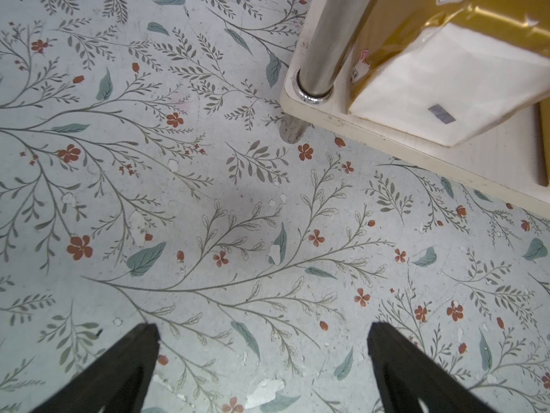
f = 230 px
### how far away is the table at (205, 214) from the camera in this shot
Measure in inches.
It's about 7.7in away.

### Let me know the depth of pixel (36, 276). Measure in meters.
Depth: 0.165m.

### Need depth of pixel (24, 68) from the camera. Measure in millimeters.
Roughly 196mm.

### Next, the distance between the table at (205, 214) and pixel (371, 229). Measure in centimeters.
Close to 15.2cm.

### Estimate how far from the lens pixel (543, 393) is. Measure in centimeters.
21.2cm.

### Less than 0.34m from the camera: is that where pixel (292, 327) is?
yes

